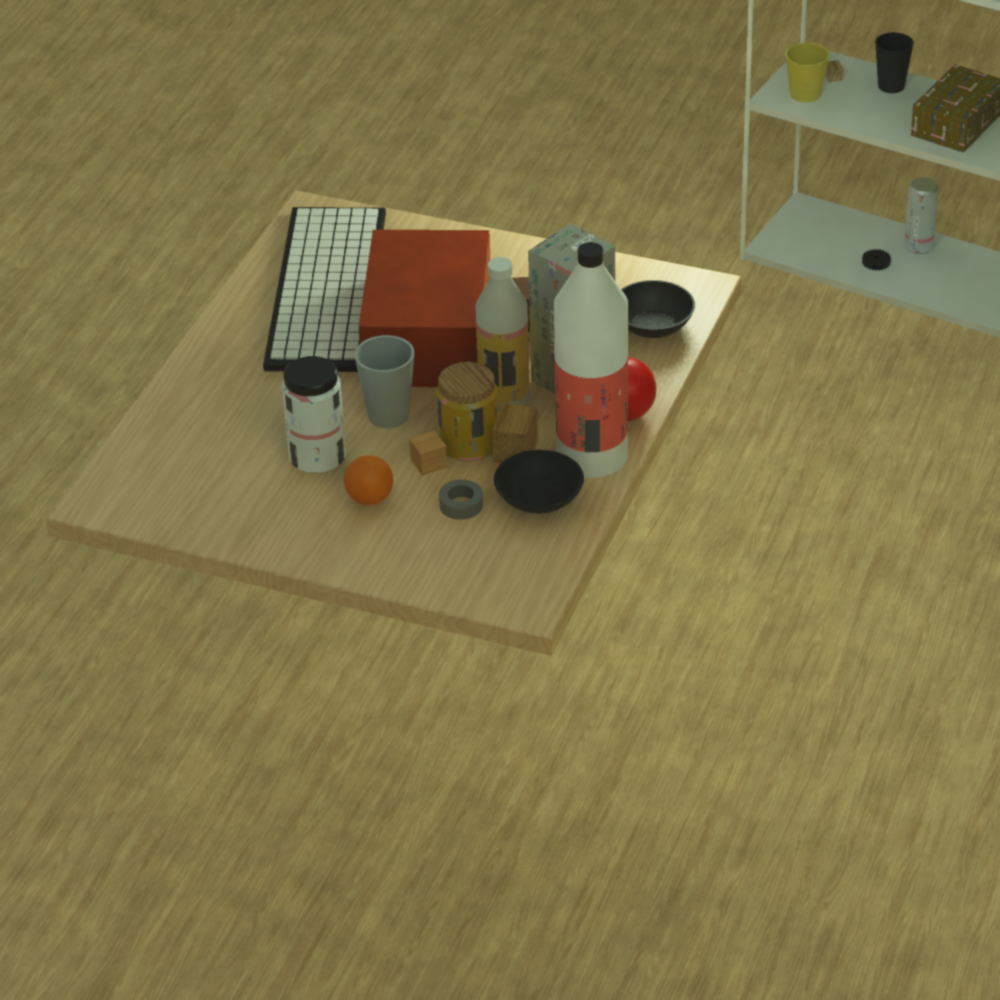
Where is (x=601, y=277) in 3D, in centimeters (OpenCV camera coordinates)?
(11.9, -26.1, 331.4)

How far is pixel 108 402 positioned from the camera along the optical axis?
4816 millimetres

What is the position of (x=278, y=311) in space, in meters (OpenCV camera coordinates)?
(-0.292, -0.249, 3.730)

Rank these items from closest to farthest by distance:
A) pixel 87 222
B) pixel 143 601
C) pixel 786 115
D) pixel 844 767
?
pixel 844 767 → pixel 143 601 → pixel 786 115 → pixel 87 222

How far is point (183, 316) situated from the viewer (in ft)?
16.399

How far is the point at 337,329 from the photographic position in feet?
12.109

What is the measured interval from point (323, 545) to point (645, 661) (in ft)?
3.344

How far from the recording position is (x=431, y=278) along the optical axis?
363.6 centimetres

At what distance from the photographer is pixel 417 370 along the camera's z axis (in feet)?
11.817

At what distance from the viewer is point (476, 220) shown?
5.201m

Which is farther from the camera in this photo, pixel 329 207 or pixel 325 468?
pixel 329 207

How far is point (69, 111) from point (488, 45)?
84.5cm

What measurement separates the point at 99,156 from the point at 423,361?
6.514ft

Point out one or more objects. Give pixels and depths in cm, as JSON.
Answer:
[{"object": "jar", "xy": [467, 410], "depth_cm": 344.4}]

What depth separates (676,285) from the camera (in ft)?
12.185

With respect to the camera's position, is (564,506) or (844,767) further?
(844,767)

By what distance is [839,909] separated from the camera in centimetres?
390.4

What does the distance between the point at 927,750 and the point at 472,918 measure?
731mm
